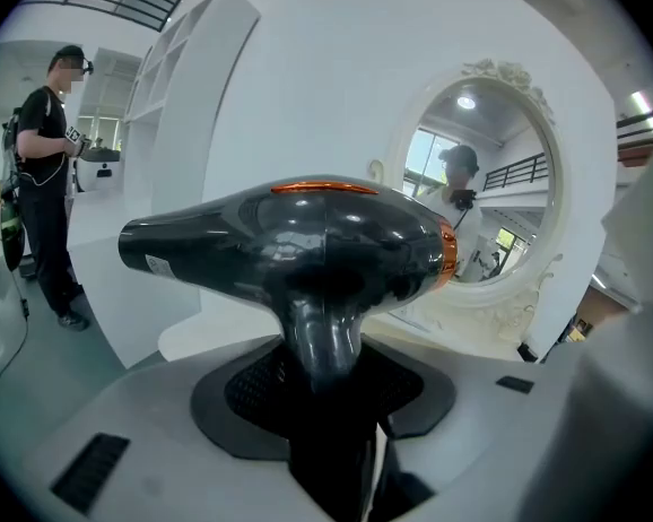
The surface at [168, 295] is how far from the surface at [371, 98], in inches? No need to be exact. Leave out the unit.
46
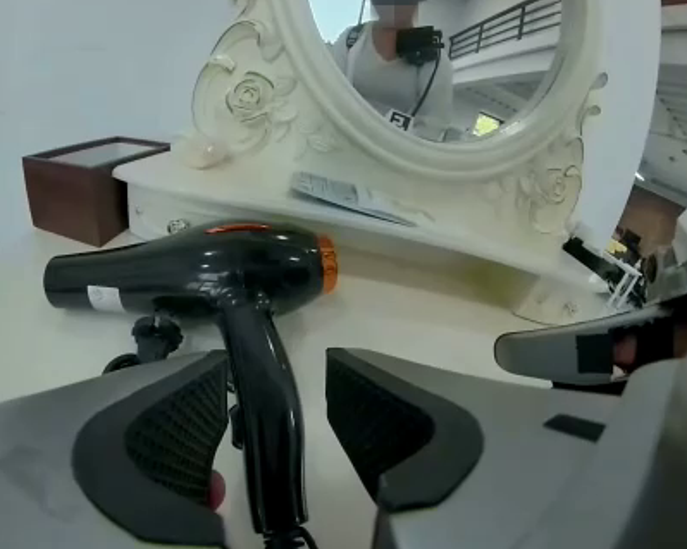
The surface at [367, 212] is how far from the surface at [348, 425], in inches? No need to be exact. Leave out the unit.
9
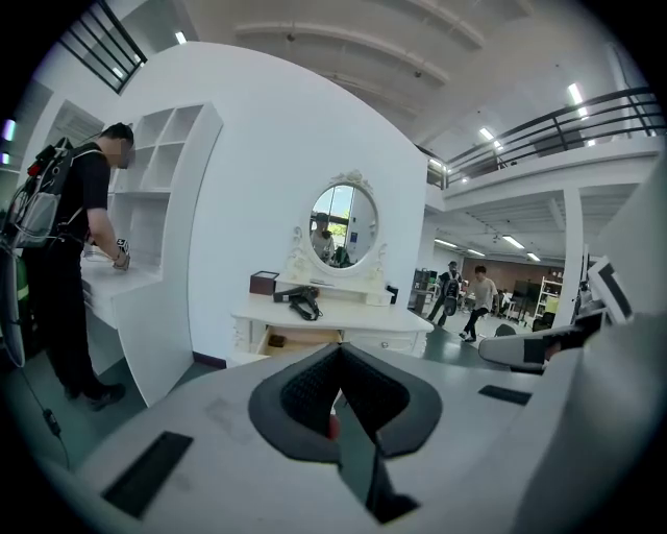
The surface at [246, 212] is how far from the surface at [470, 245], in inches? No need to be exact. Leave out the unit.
214
